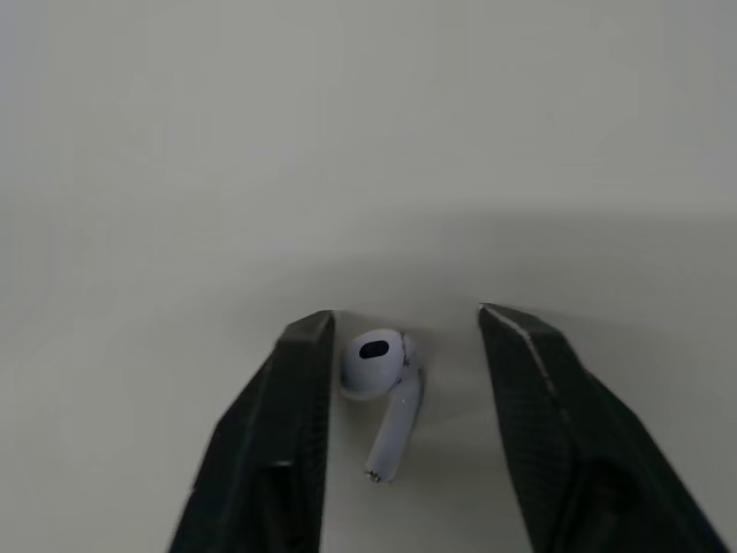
Depth reading at the surface at 440,333? (in mm) -> 100
What's the camera's distance to the surface at 349,453? (in mm) -> 98
Range to the surface at 343,318? (in mm) -> 102
camera to the surface at 425,263 distance pls
(in mm) -> 102
Can you estimate how far the surface at 419,368 is from the surface at 425,263? (in mm) -> 23
Work out how far the surface at 419,368 is from the camera's viewpoint. (in mm) -> 99
I'm checking: the surface at 428,360 further than 40mm from the camera? Yes or no? -> Yes.
